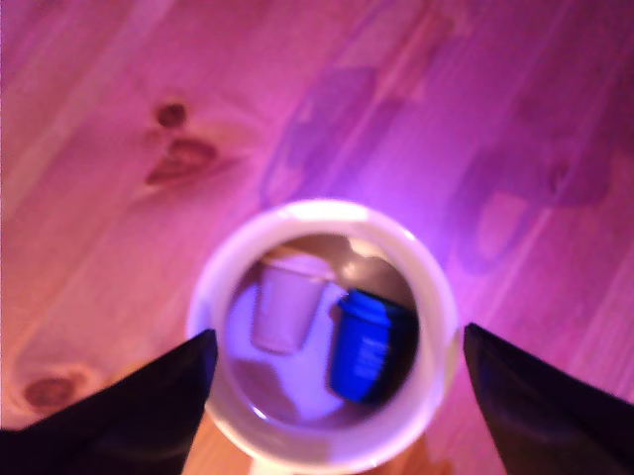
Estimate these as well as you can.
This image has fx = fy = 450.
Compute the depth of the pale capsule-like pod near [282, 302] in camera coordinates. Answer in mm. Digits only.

194

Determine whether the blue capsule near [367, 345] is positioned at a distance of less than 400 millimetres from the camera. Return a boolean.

True

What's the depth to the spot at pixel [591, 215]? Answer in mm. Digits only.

239

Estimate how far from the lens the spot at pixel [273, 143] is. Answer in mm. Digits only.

241

